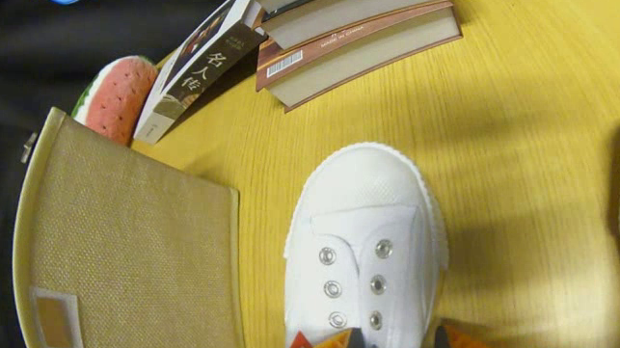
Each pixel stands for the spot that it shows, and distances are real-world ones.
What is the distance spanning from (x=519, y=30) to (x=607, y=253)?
0.686 ft

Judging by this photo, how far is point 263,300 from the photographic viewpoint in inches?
9.12

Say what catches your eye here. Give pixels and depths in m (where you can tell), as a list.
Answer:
- white canvas shoe (363, 254)
- beige fabric storage box (133, 291)
- watermelon-slice toy (115, 95)
- yellow table (538, 137): 0.155 m

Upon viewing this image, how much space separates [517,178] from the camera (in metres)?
0.154

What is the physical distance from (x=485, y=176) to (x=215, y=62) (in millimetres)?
294

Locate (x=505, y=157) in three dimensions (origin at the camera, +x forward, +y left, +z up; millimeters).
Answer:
(164, -115, 14)

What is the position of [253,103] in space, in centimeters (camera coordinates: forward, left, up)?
(34.2, 6.6, 8.9)

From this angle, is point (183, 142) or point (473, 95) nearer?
point (473, 95)

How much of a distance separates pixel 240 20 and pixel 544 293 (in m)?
0.343

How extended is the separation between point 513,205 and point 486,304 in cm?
6.7

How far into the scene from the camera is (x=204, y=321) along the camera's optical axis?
0.203 meters

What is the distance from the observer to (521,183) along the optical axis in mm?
152

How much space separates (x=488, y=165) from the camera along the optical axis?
168 mm

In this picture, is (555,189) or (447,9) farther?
(447,9)

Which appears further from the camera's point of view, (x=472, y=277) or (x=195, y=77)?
(x=195, y=77)

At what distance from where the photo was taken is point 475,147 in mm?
178

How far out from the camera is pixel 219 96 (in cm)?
39.5

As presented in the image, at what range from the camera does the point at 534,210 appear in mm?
141
